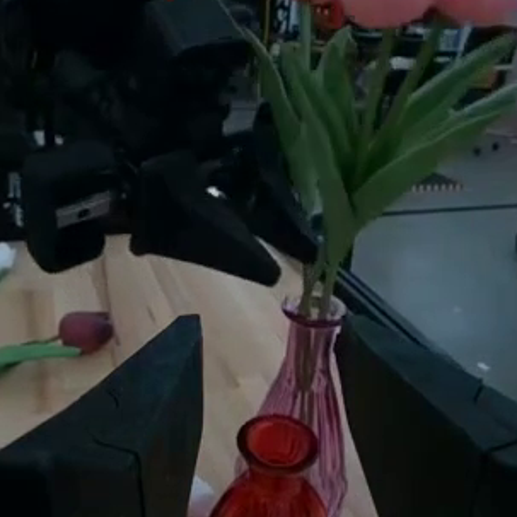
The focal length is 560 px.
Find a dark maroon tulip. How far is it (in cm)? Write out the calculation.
Position in the image: (87, 331)
Opposite edges: (58, 333), (113, 333)
Size in pixels = 113 - 58 = 55 px
Physical size ~ 4.6 cm
Depth = focal length * physical size / size in pixels = 560 * 4.6 / 55 = 46.8 cm
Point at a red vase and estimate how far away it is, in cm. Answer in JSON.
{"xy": [270, 514], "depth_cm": 24.3}
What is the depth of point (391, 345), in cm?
9.0
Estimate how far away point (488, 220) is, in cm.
319.0
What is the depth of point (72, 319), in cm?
47.3
